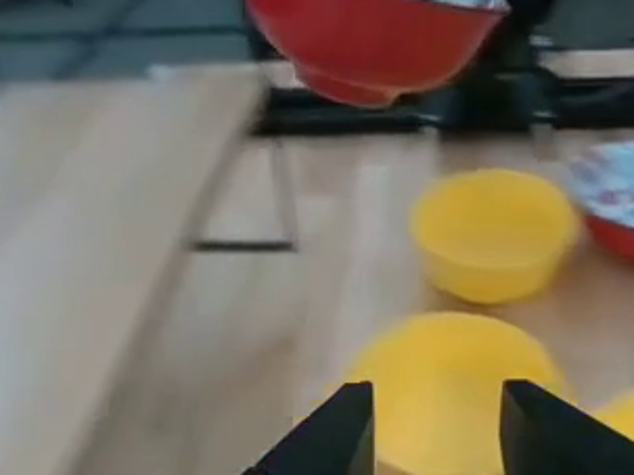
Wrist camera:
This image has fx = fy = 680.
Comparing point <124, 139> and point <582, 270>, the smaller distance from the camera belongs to point <124, 139>.
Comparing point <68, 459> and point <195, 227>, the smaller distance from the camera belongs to point <68, 459>.
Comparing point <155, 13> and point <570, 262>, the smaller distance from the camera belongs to point <570, 262>.
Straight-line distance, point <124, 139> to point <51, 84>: 5 inches.
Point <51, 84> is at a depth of 20 inches.
